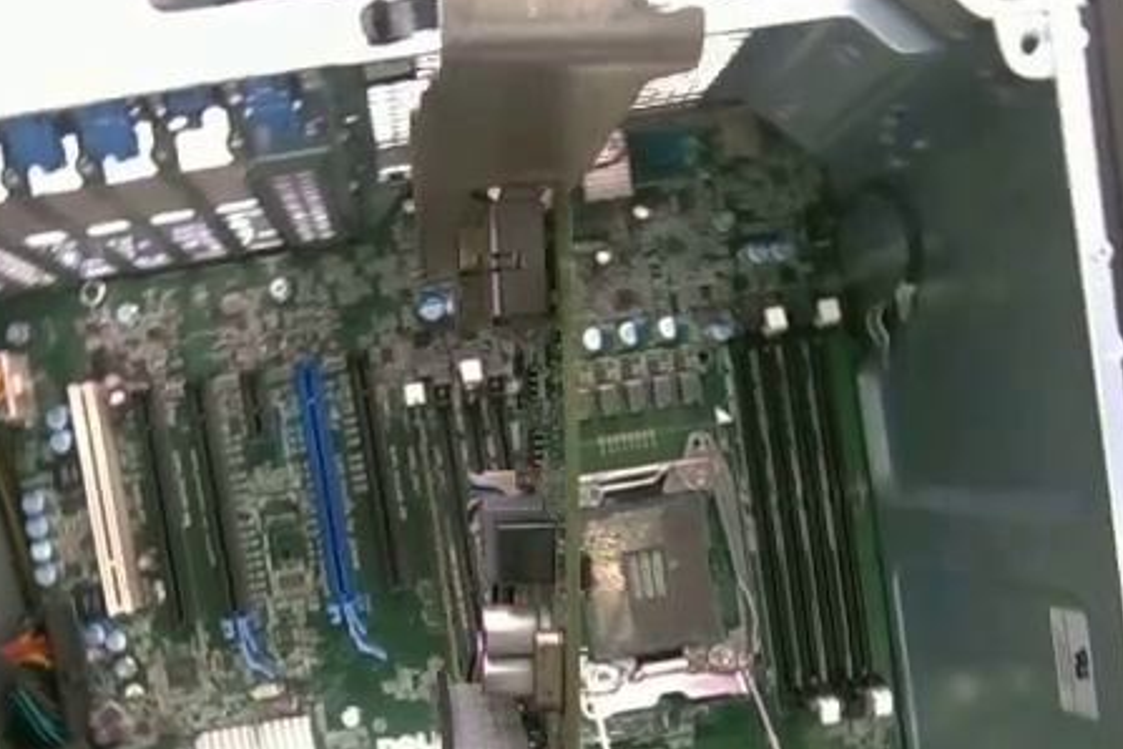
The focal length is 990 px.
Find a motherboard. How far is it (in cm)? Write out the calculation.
Pixel: (277, 448)
Opposite edges: (89, 668), (864, 486)
Apparent size = √((864 − 89)² + (668 − 486)²) = 796 px
Physical size ≈ 30.5 cm
Distance = focal length × physical size ÷ apparent size = 990 × 30.5 ÷ 796 = 37.9 cm
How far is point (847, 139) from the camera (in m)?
0.31
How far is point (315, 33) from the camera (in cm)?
22.2
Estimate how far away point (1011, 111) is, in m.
0.25
